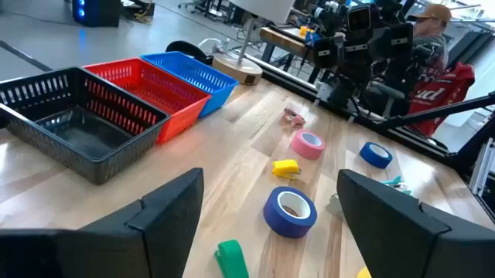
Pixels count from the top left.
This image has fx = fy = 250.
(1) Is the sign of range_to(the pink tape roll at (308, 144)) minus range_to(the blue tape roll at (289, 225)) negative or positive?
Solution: Positive
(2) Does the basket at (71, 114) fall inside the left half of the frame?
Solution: Yes
